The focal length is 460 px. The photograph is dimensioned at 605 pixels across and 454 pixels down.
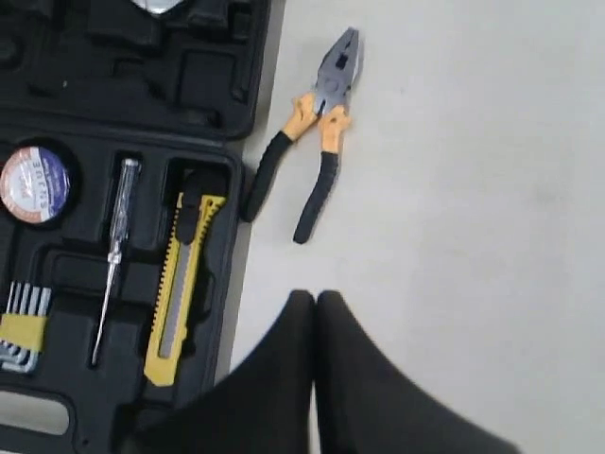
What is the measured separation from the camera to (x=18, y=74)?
0.346m

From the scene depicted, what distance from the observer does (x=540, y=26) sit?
33.6 cm

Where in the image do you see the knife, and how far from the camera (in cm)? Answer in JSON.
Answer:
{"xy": [180, 288], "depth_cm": 32.5}

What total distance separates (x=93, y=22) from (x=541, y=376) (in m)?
0.395

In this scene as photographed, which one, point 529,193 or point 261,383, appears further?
point 529,193

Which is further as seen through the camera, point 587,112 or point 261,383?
point 587,112

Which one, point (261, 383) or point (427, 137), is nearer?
point (261, 383)

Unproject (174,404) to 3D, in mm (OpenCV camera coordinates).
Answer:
(-85, 131, 313)

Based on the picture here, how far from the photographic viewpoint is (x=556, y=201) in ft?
1.071

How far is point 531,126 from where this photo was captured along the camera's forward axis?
331mm

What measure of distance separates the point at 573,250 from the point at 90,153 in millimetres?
342

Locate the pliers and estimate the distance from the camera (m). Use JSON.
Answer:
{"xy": [325, 99], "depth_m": 0.330}

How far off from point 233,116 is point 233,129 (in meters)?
0.014

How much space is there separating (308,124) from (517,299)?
0.189 meters

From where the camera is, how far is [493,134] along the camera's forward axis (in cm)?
33.3

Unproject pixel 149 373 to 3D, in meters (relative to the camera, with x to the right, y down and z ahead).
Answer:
(-0.102, 0.111, 0.316)

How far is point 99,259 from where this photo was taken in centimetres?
33.9

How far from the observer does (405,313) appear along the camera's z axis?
328mm

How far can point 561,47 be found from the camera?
0.334m
